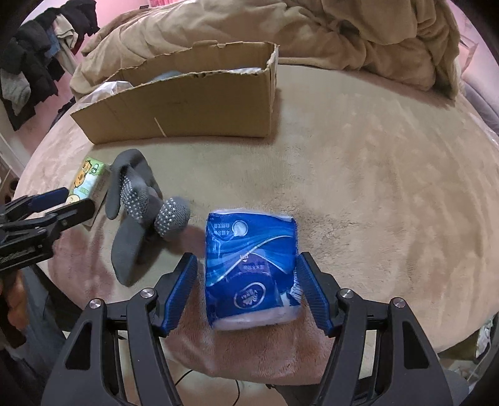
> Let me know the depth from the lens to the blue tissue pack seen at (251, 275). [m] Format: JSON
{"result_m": 0.101}
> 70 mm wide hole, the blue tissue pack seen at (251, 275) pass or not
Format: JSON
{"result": true}
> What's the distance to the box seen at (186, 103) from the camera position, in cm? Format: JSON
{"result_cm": 14.3}
